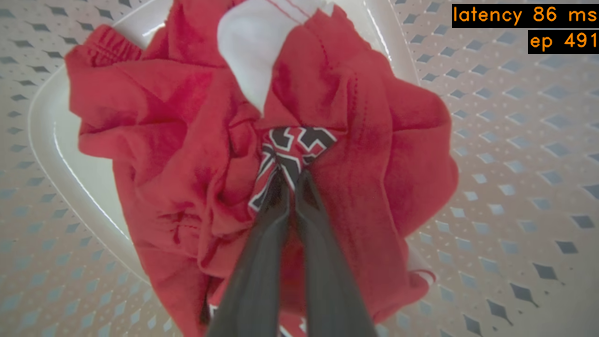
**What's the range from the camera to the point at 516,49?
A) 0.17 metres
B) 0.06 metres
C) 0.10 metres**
C

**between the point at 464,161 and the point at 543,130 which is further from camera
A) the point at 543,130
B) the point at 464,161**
B

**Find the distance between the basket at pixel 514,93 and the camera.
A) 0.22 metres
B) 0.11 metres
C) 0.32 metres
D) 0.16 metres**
B

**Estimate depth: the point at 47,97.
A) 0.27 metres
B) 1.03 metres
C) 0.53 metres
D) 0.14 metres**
D

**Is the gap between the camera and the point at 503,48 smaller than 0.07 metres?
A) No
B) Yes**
A

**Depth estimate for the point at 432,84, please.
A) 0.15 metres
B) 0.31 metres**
A

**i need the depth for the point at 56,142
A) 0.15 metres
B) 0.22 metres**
A

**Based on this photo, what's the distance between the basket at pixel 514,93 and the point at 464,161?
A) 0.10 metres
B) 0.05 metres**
B

